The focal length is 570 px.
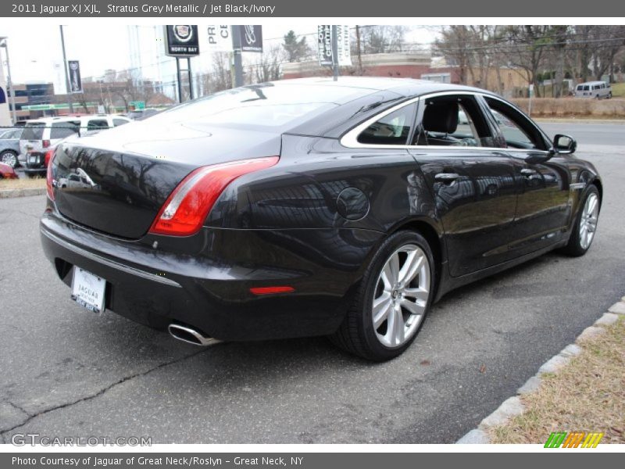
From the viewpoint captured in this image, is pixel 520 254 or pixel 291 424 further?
pixel 520 254

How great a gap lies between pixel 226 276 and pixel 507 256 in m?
2.46

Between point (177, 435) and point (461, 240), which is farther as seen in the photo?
point (461, 240)

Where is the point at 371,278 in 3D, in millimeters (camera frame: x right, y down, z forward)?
(308, 230, 2998)

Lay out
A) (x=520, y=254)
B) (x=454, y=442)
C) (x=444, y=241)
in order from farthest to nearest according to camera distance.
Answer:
(x=520, y=254) > (x=444, y=241) > (x=454, y=442)

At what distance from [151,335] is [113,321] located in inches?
13.8

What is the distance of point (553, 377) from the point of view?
2957 millimetres

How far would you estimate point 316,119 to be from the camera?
3070 mm

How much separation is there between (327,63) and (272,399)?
649 inches

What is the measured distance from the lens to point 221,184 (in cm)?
253

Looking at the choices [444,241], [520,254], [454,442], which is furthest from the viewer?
[520,254]

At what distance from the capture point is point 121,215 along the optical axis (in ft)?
9.10

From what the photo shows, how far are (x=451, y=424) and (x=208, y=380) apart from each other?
125cm

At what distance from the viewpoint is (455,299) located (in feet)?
14.1

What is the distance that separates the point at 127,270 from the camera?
269cm

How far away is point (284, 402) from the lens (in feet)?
9.26

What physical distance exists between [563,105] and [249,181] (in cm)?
4406

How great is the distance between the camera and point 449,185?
3.48m

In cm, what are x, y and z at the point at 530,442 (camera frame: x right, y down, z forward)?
(93, 89, 246)

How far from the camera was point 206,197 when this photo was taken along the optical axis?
8.27ft

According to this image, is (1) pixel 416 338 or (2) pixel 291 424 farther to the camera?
(1) pixel 416 338

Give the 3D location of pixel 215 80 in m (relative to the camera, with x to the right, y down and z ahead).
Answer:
(-12.55, -19.80, 74.12)

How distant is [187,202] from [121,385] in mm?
1085
